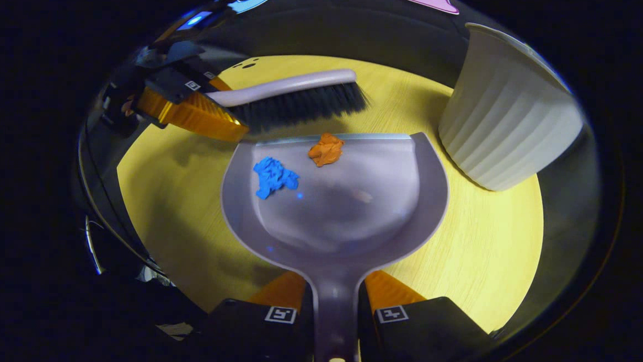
distance camera to the point at (279, 265): 11 centimeters
distance camera to the point at (226, 176): 15 centimeters
distance camera to the point at (425, 286): 11 centimeters
distance camera to the point at (470, 147): 13 centimeters
distance camera to the point at (304, 62): 34 centimeters
distance camera to the point at (419, 209): 14 centimeters
the point at (437, 183) depth: 13 centimeters
